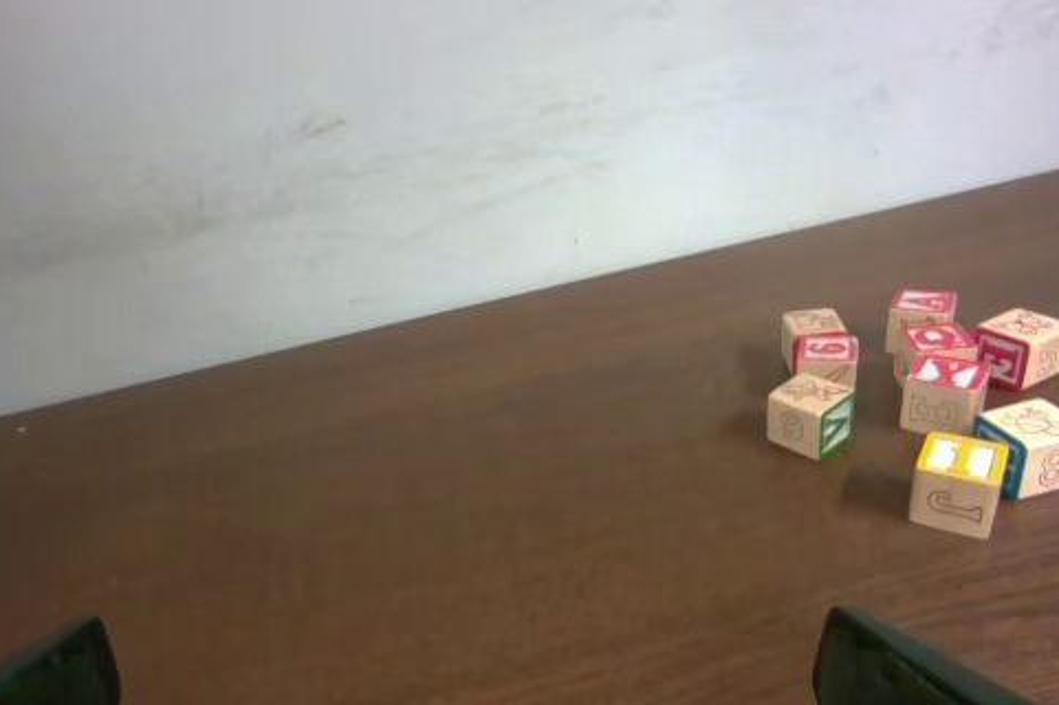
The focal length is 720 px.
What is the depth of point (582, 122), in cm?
58.1
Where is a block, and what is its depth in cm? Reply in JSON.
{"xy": [1049, 439], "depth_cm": 30.9}
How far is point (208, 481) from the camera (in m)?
0.478
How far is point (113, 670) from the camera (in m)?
0.095
